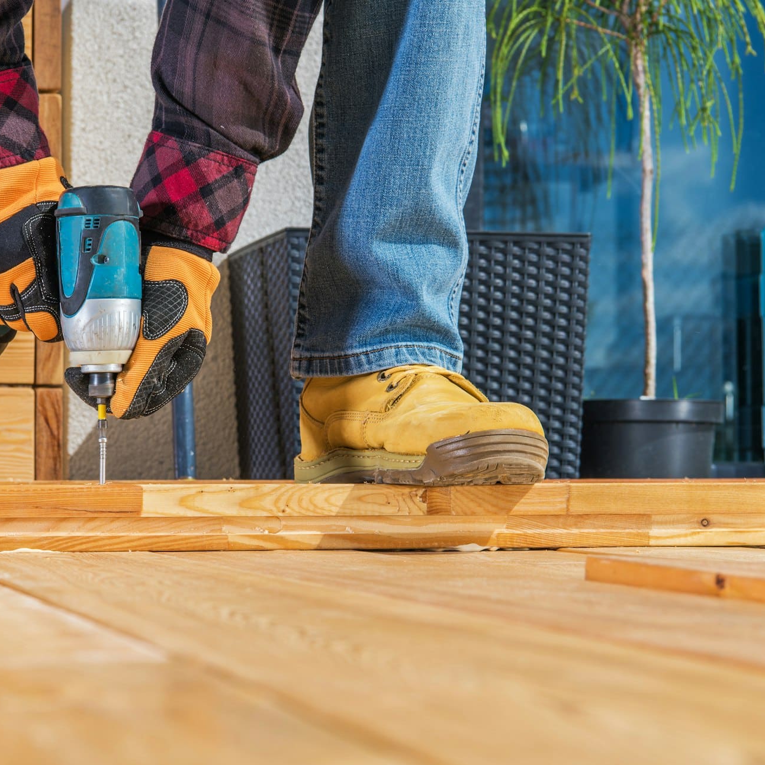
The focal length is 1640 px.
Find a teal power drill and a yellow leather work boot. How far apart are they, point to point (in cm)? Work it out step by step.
Teal power drill: pixel (79, 281), depth ≈ 148.7 cm
Yellow leather work boot: pixel (414, 431), depth ≈ 141.5 cm
Difference in the image plane ≈ 32.9 cm
Depth difference = 148.7 − 141.5 = 7.2 cm
Straight-line distance = √(difference in the image plane² + depth difference²) = √(32.9² + 7.2²) = 33.7 cm
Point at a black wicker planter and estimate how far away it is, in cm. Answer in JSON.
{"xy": [490, 324], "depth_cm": 226.1}
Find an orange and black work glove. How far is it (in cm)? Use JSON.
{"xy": [5, 244], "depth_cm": 152.0}
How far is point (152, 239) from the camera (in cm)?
157.4
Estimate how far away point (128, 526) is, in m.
1.295
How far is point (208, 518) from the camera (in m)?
1.310
